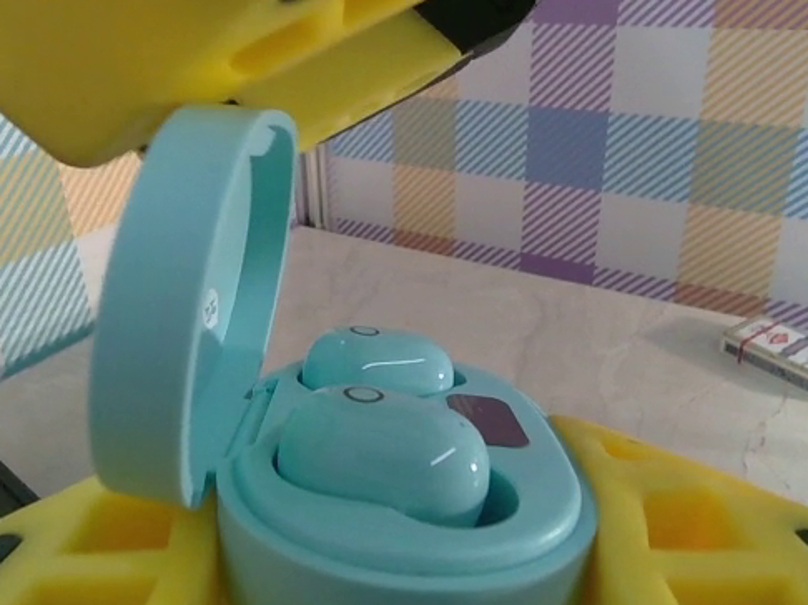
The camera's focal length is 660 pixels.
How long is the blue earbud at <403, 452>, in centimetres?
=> 2.0 centimetres or so.
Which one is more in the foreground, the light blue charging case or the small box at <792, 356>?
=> The light blue charging case.
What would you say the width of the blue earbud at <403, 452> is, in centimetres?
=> The blue earbud at <403, 452>: about 1.1 centimetres.
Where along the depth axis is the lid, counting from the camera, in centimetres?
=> Depth: 4.8 centimetres.
